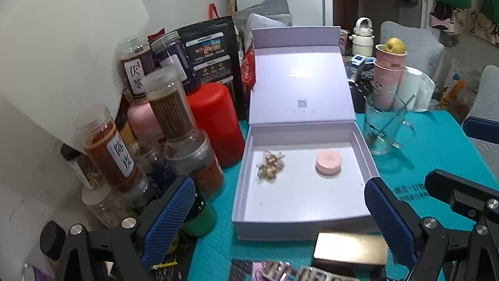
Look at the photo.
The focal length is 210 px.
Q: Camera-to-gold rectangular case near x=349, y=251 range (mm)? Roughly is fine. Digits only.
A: 223
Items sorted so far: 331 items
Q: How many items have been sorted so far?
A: 331 items
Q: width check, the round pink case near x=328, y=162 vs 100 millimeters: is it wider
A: no
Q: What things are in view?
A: Jars, open box, gold case, glass mug, robot grippers
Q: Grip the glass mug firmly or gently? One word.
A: Gently
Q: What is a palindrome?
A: A palindrome is a word or phrase that reads the same forwards and backwards.
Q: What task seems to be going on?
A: The robot seems to be placing small items into or taking them out of an open box.
